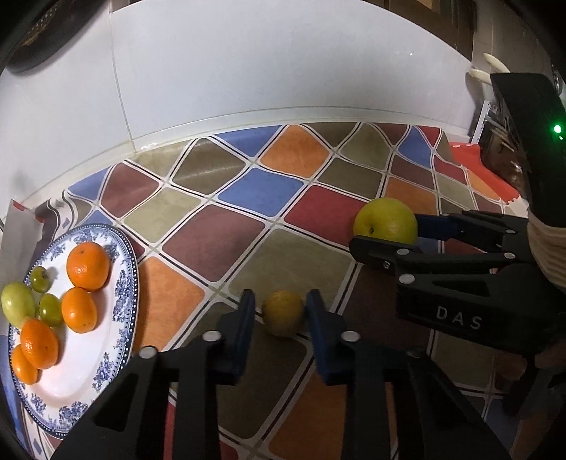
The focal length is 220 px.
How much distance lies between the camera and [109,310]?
0.389ft

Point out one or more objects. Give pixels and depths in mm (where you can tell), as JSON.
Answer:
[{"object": "blue-and-white plate", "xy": [123, 283], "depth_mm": 131}, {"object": "sleeve", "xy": [547, 254]}, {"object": "small yellow-orange fruit", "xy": [283, 313], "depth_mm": 113}, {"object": "white tiled wall", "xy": [283, 70], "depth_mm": 209}, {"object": "red mat", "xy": [473, 158]}]

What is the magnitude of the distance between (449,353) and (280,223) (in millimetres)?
175

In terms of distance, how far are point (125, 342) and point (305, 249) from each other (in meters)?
0.147

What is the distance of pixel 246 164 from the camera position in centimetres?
24.8

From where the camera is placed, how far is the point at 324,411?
90mm

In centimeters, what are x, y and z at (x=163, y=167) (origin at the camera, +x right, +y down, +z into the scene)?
(-13.8, -8.7, 22.1)

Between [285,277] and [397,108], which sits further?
[397,108]

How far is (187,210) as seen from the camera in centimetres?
20.0

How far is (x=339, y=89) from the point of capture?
24.4 cm

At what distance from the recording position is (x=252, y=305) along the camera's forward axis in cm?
10.8

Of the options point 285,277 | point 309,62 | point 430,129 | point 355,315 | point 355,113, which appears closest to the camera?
point 355,315

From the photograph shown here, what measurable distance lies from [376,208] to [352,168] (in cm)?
13.8

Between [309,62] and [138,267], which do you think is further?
[309,62]

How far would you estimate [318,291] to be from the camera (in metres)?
0.120

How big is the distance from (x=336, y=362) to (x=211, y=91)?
0.279m

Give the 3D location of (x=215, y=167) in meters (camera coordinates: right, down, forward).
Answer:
(-0.076, -0.086, 0.238)

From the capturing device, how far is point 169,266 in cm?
15.5
